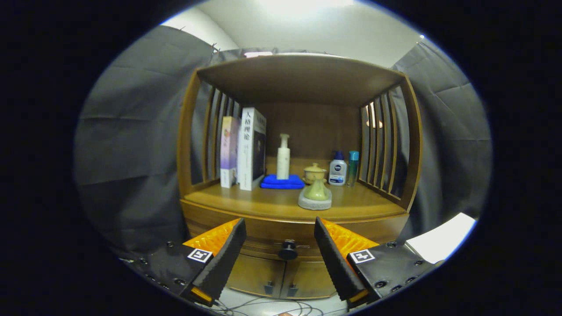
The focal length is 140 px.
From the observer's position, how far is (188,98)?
0.26 metres

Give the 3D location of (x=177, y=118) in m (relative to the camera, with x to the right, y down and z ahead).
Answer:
(-0.682, -0.330, 0.680)

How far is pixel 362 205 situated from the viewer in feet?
0.97

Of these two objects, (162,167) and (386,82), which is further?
(162,167)

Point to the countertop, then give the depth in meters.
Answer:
[258, 204], 0.299 meters

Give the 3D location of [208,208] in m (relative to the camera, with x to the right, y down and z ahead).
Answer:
(-0.161, 0.108, 0.259)

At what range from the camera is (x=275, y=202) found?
0.32 meters

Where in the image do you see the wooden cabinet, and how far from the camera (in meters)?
(189, 144), 0.298 meters

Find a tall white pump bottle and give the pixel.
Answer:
[283, 157]

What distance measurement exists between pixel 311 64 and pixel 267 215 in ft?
1.29

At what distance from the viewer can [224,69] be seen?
27.1cm

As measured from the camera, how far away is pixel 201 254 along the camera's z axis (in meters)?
0.06

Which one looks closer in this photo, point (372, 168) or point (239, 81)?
point (239, 81)

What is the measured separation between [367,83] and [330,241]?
44.6 cm

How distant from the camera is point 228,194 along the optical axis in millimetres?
344

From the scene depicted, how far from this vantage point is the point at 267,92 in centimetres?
45.1

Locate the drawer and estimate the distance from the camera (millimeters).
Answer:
(281, 235), 243 millimeters

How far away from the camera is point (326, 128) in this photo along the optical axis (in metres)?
0.56

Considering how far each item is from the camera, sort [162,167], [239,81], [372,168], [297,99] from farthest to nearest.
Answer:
[162,167], [297,99], [372,168], [239,81]

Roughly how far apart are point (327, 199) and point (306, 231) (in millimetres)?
91

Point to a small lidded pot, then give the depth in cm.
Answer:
(315, 173), 46.2 cm

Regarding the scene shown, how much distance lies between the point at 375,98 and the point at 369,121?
0.10 meters

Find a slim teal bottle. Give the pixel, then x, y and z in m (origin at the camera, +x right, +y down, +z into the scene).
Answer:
[353, 166], at (0.237, 0.012, 0.453)
